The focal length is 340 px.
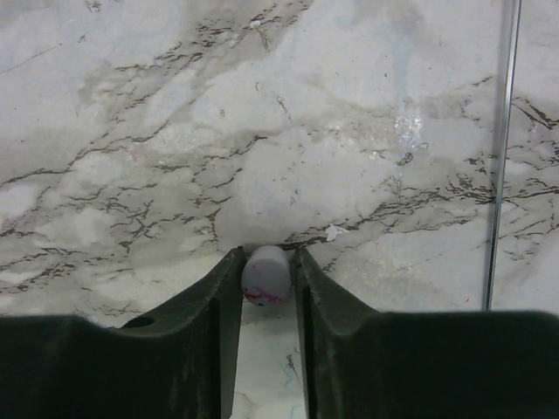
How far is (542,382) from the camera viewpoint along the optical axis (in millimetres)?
30

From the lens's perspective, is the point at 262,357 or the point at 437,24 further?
the point at 262,357

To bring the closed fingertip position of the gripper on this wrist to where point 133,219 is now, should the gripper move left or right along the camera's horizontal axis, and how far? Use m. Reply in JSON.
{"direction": "left", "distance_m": 0.061}

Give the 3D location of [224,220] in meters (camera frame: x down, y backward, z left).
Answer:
(0.004, -0.152, 0.026)

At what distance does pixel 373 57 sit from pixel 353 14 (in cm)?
1.9

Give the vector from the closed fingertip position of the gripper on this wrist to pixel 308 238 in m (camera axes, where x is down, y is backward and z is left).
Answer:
(-0.008, -0.004, -0.018)

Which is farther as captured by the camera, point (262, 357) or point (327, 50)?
point (262, 357)

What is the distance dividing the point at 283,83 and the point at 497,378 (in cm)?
13.4

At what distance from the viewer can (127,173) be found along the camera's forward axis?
15.0 centimetres

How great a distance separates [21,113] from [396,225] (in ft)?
0.560

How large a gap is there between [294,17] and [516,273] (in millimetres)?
149

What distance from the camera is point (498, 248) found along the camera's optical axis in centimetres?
15.2

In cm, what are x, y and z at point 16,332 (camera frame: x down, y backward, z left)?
(1.2, -3.3, 2.6)

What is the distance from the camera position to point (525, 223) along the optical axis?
5.92 inches

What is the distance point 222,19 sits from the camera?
140mm

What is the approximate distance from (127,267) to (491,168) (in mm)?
168

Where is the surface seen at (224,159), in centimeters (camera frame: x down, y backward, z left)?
(-2.3, -14.8, 2.5)

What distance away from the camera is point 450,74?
14.1 cm

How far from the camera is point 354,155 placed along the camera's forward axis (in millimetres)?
147

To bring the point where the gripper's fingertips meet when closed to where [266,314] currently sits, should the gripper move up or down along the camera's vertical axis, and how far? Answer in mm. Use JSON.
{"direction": "down", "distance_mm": 28}

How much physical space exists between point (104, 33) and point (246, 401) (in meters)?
0.178

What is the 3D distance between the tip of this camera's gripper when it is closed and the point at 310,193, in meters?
0.033

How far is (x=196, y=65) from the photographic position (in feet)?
0.468

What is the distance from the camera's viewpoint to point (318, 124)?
0.145 metres
